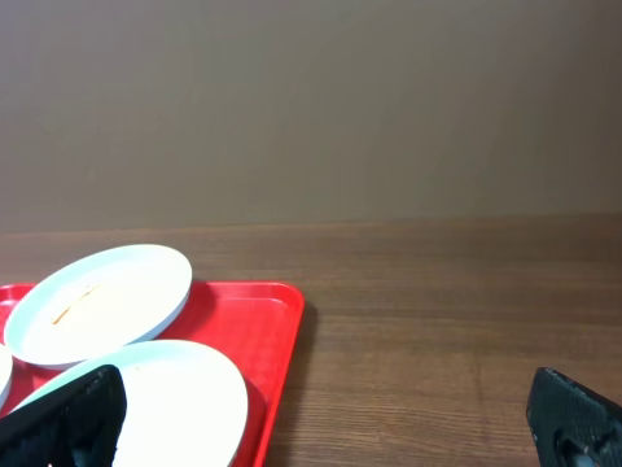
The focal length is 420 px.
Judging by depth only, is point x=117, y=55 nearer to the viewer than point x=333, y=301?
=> No.
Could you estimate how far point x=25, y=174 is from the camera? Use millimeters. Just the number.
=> 673
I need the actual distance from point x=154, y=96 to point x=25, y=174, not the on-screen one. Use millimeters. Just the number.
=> 272
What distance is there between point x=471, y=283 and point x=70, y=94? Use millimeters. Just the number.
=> 586
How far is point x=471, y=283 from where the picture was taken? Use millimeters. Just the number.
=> 447
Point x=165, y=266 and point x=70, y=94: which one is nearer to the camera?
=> point x=165, y=266
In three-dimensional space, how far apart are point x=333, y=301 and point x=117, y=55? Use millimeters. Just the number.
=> 430
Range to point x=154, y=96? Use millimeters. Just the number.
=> 578
